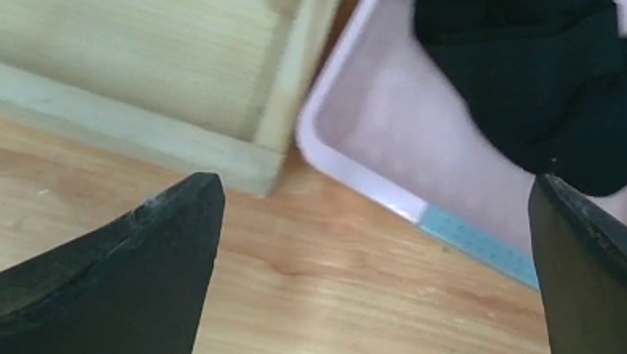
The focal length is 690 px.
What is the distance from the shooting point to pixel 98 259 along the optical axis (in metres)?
0.102

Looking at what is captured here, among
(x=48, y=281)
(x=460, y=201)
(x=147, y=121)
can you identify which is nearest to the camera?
(x=48, y=281)

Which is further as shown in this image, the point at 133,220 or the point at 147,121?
the point at 147,121

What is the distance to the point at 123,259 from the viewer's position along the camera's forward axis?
0.346ft

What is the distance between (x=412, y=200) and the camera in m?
0.289

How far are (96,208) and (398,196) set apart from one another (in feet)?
0.505

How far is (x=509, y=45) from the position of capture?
33.5 centimetres

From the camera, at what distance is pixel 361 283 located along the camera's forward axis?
0.365m

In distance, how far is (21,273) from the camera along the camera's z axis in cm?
9.9

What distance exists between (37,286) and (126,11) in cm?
29.3

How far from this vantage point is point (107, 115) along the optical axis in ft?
1.006

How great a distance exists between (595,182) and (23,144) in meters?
0.293

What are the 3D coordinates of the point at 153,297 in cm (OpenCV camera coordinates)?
(-2.5, 1.9, 11.8)

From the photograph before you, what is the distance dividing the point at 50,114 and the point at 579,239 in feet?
0.824

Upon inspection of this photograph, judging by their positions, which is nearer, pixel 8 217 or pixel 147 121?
pixel 147 121

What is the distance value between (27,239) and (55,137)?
50 mm

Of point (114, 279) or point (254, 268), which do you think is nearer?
point (114, 279)

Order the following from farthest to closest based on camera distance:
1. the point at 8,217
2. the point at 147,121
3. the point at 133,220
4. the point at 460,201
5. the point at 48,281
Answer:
the point at 460,201, the point at 8,217, the point at 147,121, the point at 133,220, the point at 48,281

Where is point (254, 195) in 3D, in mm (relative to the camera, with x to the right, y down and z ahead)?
(-29, 9, 362)

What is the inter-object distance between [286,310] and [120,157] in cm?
11.3

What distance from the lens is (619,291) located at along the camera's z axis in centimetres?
8.9

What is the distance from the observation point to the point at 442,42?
1.167 ft

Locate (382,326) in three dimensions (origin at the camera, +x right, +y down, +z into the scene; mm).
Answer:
(37, 77, 364)
